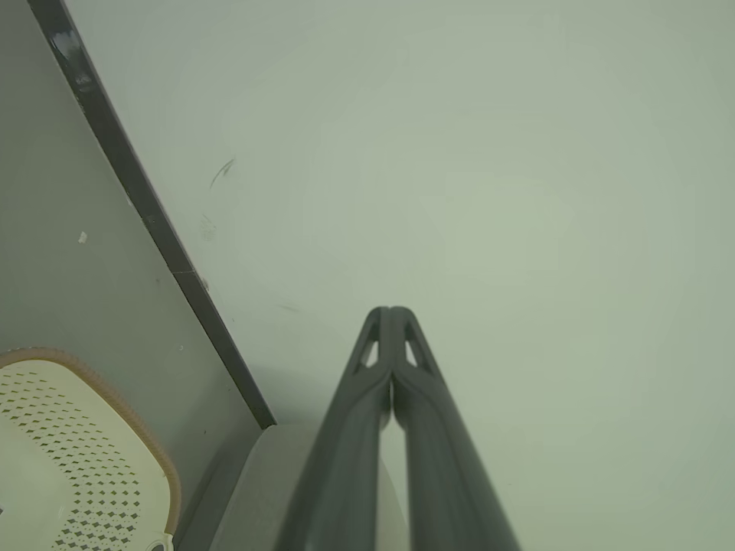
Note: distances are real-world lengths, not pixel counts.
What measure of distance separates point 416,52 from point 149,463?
55.0 centimetres

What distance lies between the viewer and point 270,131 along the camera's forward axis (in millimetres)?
501

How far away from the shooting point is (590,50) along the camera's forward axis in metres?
0.38

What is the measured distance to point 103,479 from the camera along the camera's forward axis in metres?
0.43

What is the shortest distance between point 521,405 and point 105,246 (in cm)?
75.4

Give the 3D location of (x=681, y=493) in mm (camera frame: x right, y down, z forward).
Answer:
(722, 507, 784)

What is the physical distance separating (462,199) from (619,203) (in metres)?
0.21

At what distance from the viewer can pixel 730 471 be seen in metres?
0.72

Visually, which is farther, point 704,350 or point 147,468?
point 704,350

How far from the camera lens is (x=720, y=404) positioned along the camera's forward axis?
2.038ft

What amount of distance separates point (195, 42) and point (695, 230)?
69.6 centimetres

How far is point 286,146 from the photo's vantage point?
509mm

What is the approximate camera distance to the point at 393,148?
1.602ft

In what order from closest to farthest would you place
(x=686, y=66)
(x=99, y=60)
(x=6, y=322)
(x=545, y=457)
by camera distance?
(x=686, y=66) < (x=6, y=322) < (x=99, y=60) < (x=545, y=457)

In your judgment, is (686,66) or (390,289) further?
(390,289)

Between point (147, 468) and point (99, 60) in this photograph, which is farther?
point (99, 60)

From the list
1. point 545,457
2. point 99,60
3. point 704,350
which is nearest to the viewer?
point 99,60

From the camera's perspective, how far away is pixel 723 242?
465mm

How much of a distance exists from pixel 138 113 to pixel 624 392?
907mm

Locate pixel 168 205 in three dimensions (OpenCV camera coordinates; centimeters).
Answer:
(-30.6, -10.8, 59.0)

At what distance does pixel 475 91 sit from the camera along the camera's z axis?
1.418 feet

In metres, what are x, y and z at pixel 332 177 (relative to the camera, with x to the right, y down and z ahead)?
(-0.048, -0.138, 0.524)

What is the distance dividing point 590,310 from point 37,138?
796 millimetres
